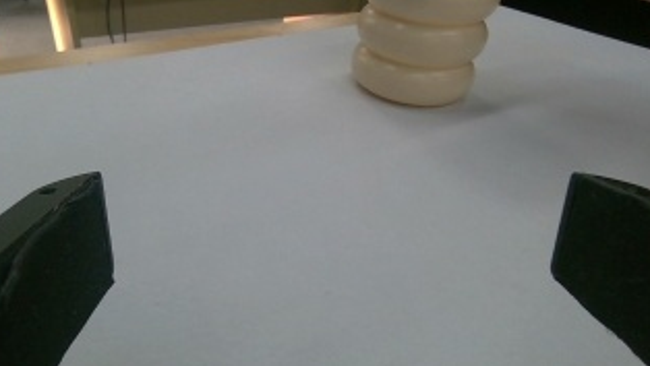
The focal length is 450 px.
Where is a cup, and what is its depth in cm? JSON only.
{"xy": [421, 27], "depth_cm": 32.7}
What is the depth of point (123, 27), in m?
1.48
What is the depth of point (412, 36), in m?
0.33
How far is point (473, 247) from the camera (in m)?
0.23
